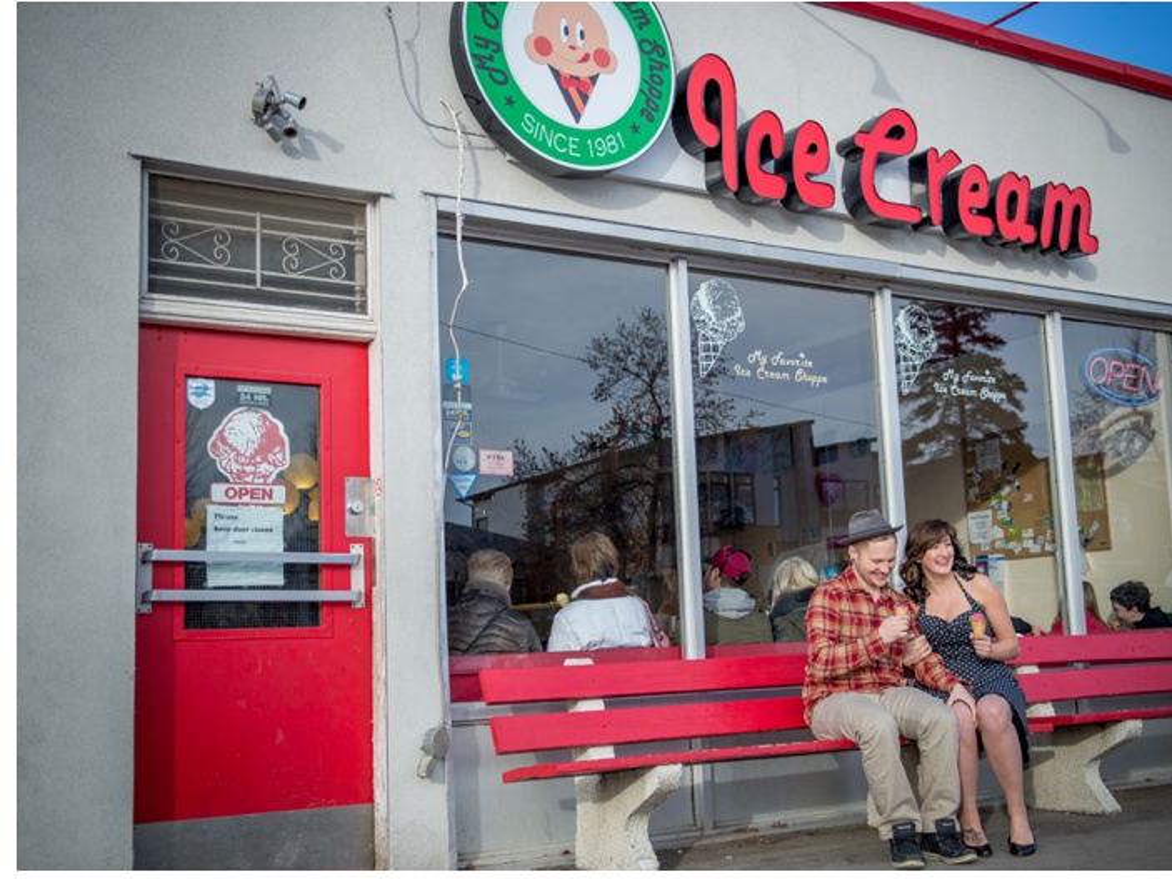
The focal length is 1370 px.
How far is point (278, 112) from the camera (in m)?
6.02
